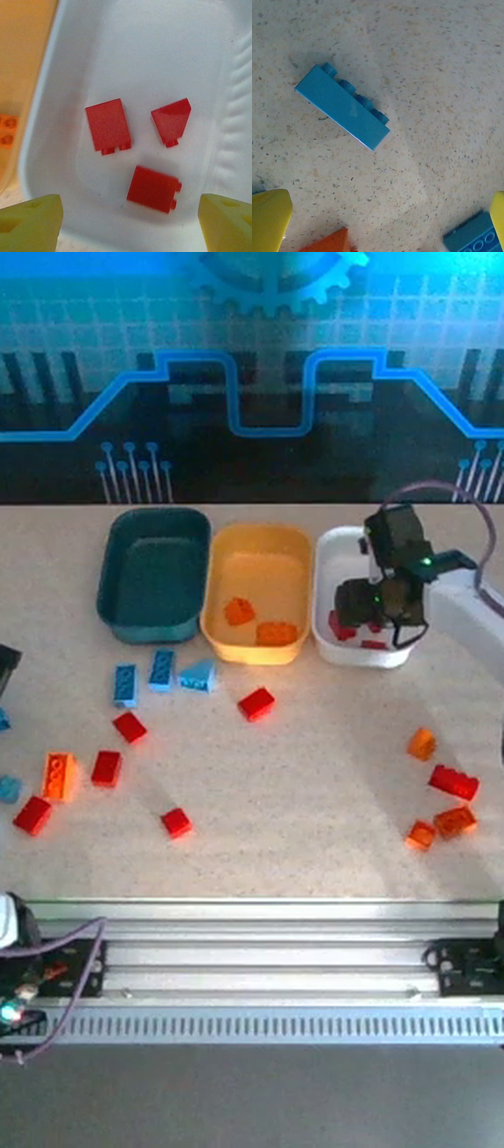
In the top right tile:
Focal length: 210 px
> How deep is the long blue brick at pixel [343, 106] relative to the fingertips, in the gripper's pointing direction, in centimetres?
5.1 cm.
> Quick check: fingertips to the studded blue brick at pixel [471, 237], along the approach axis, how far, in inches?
2.8 in.
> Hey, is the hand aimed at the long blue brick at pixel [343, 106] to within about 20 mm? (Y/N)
N.
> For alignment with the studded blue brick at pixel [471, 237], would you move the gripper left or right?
Right.
